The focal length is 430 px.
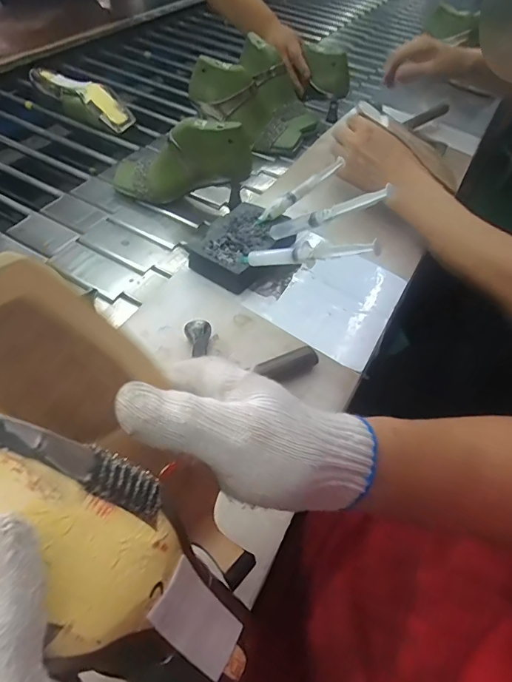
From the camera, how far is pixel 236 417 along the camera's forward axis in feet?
0.68

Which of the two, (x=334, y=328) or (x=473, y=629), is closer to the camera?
(x=473, y=629)

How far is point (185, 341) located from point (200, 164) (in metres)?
0.33

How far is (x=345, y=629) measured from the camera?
0.40 metres

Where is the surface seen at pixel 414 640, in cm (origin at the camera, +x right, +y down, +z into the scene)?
(15.1, 28.4, 40.6)

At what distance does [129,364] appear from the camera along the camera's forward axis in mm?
213

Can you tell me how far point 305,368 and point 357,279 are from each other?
0.17 meters

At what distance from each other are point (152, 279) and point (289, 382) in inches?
10.46

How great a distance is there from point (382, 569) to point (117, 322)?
42.5 cm

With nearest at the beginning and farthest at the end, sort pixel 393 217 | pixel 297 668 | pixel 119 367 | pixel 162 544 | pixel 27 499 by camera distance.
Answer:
1. pixel 27 499
2. pixel 162 544
3. pixel 119 367
4. pixel 297 668
5. pixel 393 217

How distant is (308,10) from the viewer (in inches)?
65.60

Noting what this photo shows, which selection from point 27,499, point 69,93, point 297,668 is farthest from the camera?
point 69,93

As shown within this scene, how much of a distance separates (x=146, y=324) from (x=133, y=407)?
0.28 m

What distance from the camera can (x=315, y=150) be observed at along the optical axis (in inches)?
29.96

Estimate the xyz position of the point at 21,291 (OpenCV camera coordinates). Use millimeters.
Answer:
(-102, -22, 186)

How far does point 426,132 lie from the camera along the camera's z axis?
81.2 centimetres

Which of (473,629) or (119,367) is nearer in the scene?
(119,367)

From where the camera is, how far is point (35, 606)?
0.449 feet

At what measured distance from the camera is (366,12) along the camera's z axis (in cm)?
157.3

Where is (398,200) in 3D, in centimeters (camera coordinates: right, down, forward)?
(19.0, -18.8, 57.0)

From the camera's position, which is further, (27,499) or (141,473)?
(141,473)

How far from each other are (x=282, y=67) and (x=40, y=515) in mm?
930

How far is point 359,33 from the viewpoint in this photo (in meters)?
1.47
